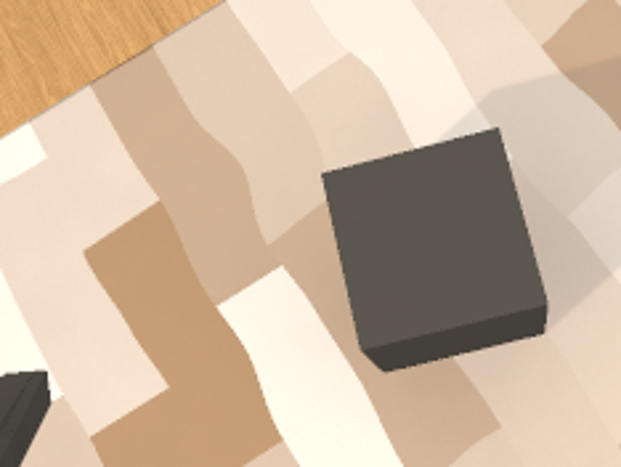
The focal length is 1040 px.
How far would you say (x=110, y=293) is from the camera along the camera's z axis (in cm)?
26.3

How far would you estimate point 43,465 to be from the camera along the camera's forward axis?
0.256 metres

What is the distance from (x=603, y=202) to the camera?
24.5 cm

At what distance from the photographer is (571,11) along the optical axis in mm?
258

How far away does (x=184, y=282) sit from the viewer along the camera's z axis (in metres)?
0.260

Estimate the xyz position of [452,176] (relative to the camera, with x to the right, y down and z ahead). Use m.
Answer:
(0.029, -0.012, 0.214)

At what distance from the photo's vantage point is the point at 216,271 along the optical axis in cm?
25.9

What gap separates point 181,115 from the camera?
10.70 inches

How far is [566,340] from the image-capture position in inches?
9.40

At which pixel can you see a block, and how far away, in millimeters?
[436,253], 210 millimeters
